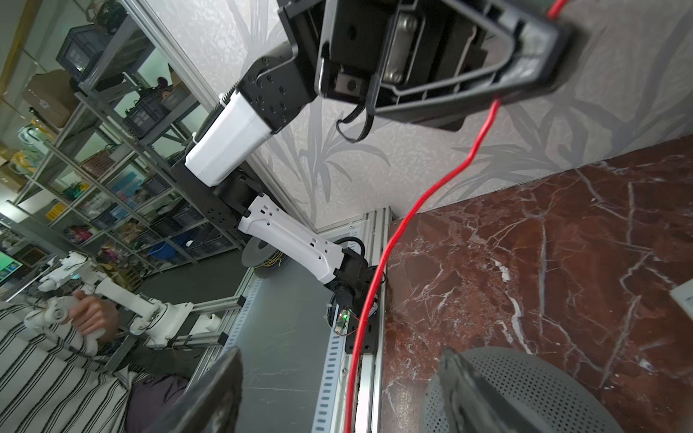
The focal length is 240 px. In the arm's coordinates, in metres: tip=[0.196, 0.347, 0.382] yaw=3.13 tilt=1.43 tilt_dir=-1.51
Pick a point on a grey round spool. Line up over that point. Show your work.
Grey round spool: at (559, 406)
Spot straight below the gripper: below the picture
Error right in the picture ~ 0.113 m
Error up in the picture ~ 0.053 m
Picture right, in the arm's axes = (cos(yaw), sin(yaw)) = (cos(3.13), sin(3.13)) = (-1.000, 0.012)
Picture up, in the arm's axes = (-sin(yaw), cos(yaw)) = (-0.012, -1.000)
Move = error right * picture right + error up * picture up = 0.113 * (-1.000, 0.012) + 0.053 * (-0.012, -1.000) = (-0.114, -0.052) m
Goal = tip + move = (0.196, 0.347) + (-0.114, -0.052) = (0.082, 0.295) m
Distance to move = sqrt((-0.114)**2 + (-0.052)**2) = 0.125 m
Lined up already (within 0.02 m)? 0.125 >= 0.02, so no
